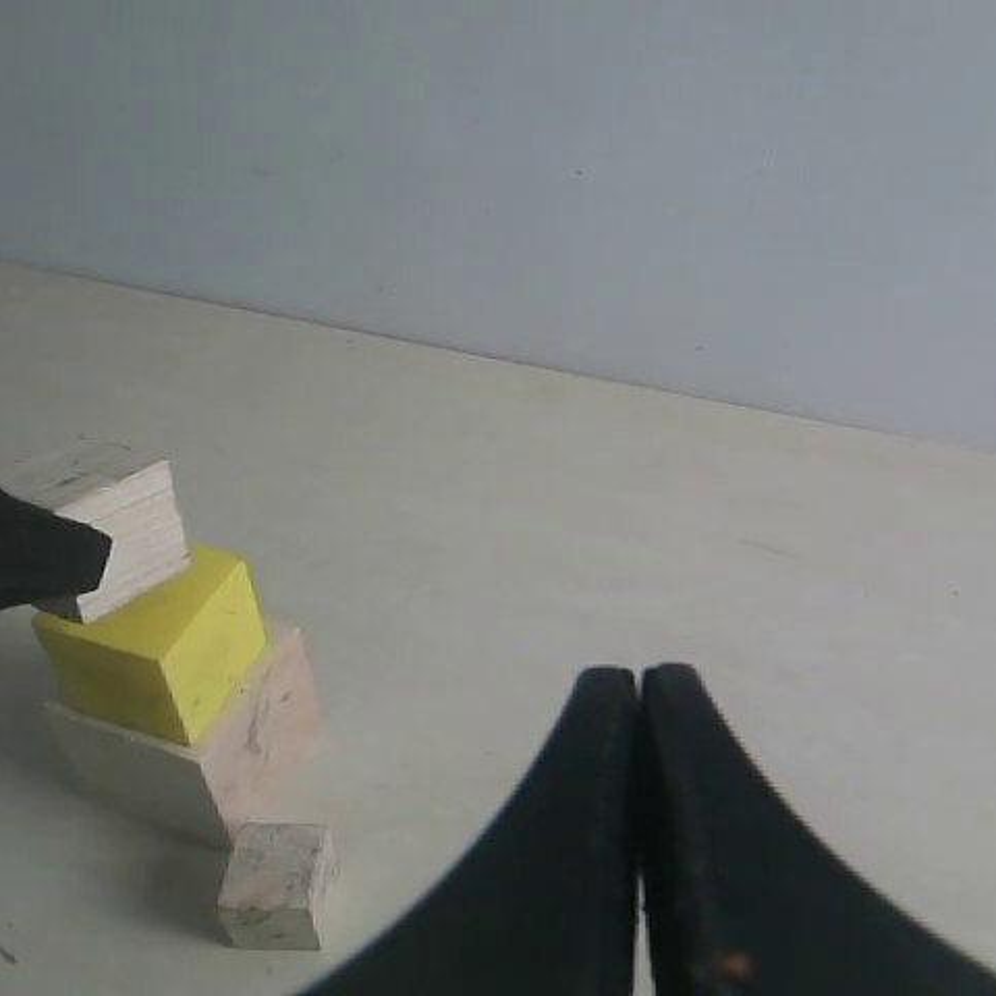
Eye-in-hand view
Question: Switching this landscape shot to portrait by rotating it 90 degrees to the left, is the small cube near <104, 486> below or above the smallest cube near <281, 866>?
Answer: Below.

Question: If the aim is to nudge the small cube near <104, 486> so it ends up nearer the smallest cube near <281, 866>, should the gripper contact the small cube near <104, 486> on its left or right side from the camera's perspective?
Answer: Left.

